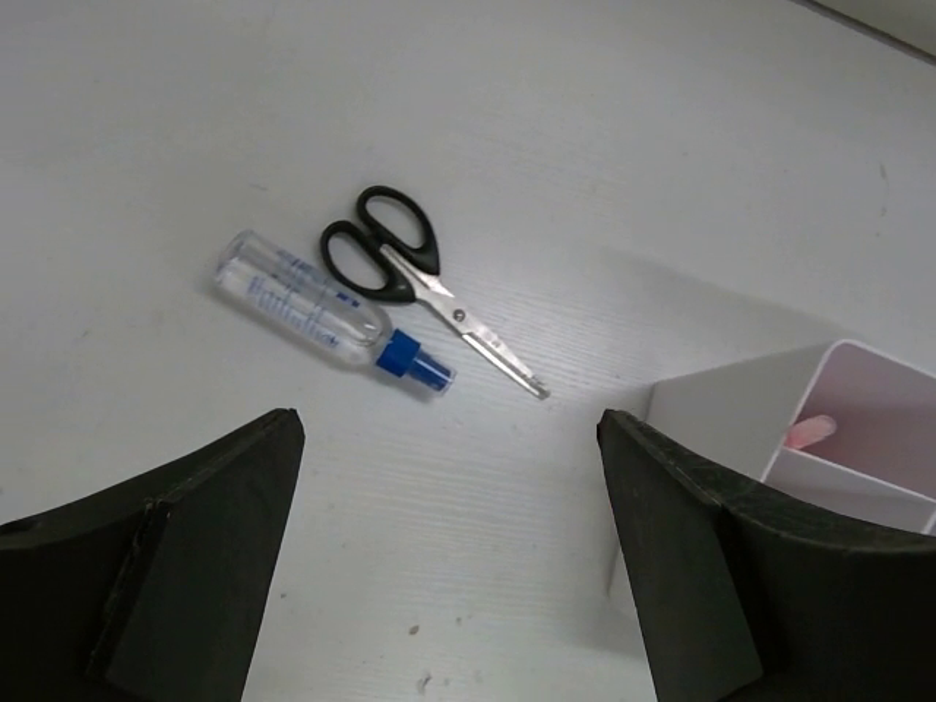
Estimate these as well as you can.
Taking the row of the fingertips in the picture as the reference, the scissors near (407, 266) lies above it.
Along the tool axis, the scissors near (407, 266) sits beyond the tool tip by 16.4 cm.
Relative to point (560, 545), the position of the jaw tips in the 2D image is higher.
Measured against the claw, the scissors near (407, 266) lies left.
